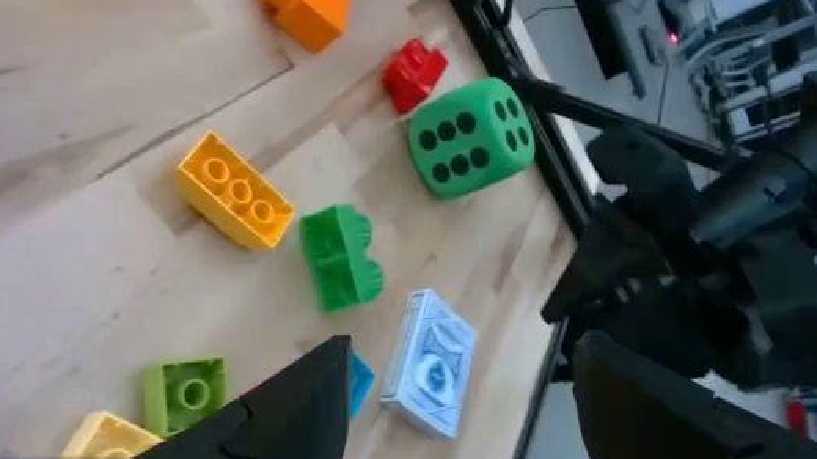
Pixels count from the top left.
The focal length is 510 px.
farthest of the lime block located at x=187, y=393 and the green die ... green die
true length of the green block located at x=340, y=258 (metres) ... 0.062
the yellow block located at x=233, y=192 span across (metres) ... 0.038
max dimension of the yellow block located at x=233, y=192 (metres) ... 0.063
the green block located at x=340, y=258 measured width (metres) ... 0.040
camera depth of the green block located at x=340, y=258 (metres) ... 0.311
the green die measured width (metres) ... 0.102
the yellow block located at x=233, y=192-the small red block located at x=412, y=73 closer to camera ... yellow block
